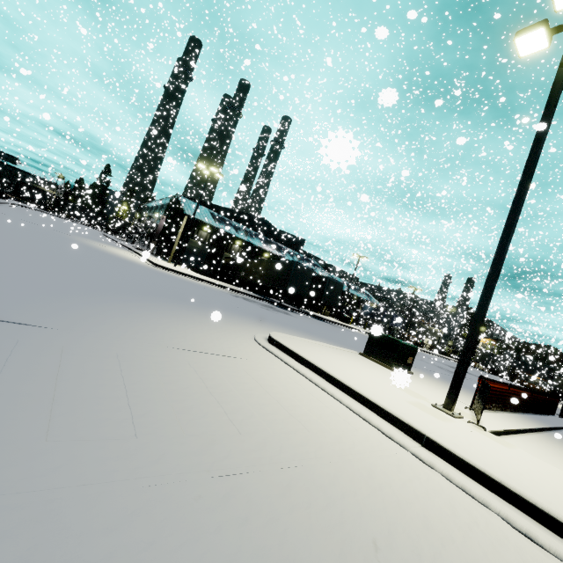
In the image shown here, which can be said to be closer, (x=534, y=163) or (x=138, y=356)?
(x=138, y=356)

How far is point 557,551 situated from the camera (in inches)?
112

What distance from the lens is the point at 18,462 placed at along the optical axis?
1777 millimetres

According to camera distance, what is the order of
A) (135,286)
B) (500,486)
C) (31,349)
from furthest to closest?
1. (135,286)
2. (500,486)
3. (31,349)

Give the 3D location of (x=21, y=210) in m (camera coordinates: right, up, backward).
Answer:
(-30.07, 8.19, -32.56)

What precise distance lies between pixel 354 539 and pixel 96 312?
5.35m

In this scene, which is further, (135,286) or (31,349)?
(135,286)

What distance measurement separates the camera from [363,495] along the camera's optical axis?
8.93ft

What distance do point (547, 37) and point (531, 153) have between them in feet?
11.3

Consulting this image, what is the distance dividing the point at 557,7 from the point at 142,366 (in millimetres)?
11627

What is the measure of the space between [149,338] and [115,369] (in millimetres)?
1612

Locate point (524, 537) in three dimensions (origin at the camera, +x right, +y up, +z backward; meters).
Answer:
(2.60, -2.74, -3.01)

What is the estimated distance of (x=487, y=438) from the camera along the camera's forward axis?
17.9 feet

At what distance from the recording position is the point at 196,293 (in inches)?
559

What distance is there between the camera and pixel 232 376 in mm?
4594

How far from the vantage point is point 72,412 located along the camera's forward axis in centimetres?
241

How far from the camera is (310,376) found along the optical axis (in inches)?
237

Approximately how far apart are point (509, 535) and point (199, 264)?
3708 cm

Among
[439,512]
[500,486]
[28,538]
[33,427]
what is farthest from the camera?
[500,486]

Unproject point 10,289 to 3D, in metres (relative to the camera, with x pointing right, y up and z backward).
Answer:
(-4.70, -0.14, -4.87)

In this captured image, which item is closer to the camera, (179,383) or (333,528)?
(333,528)

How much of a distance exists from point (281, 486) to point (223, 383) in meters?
1.95

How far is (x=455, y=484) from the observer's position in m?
3.61
